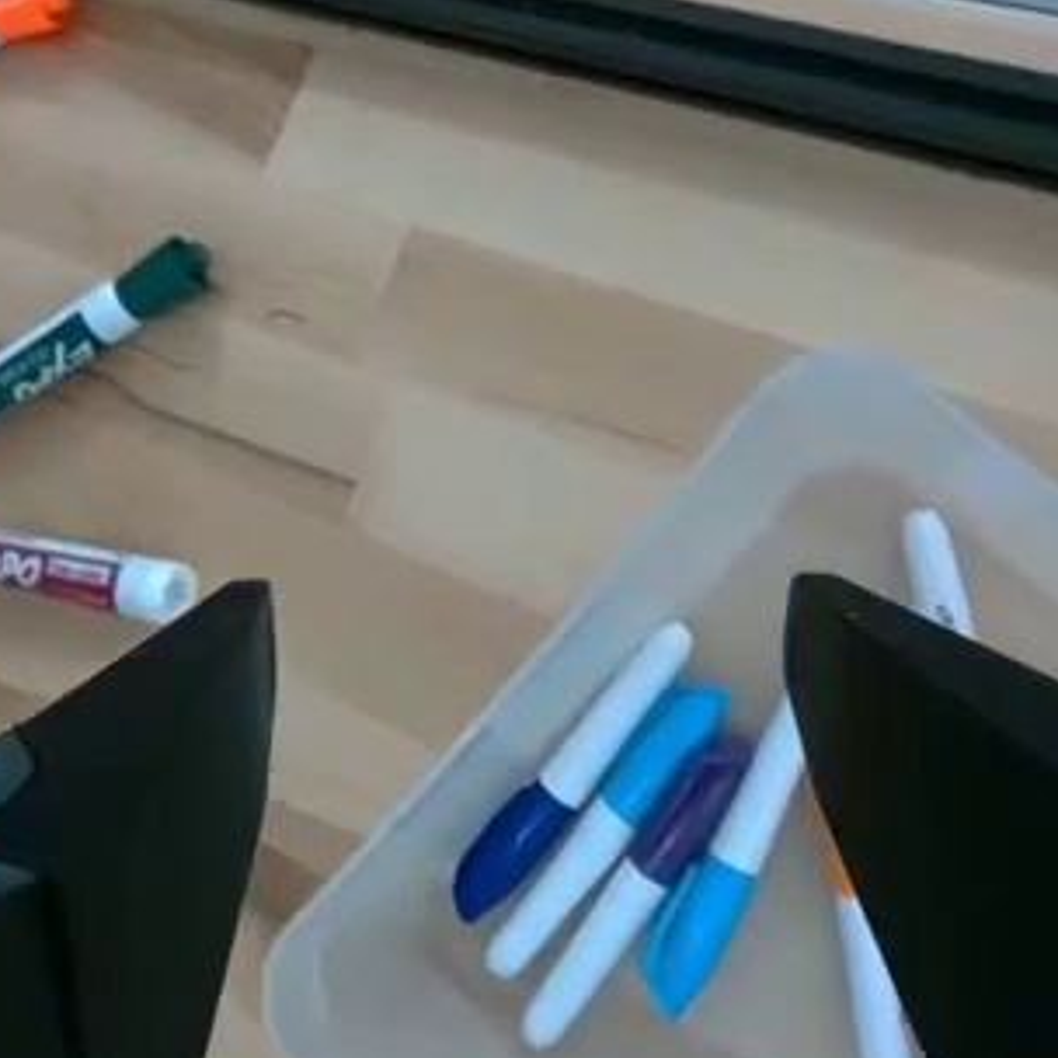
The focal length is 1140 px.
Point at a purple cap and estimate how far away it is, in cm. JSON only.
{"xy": [680, 823], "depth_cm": 26.1}
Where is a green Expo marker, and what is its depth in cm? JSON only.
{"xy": [161, 280], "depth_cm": 33.6}
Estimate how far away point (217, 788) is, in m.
0.085
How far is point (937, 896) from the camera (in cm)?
8.1
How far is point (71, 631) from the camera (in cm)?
34.4
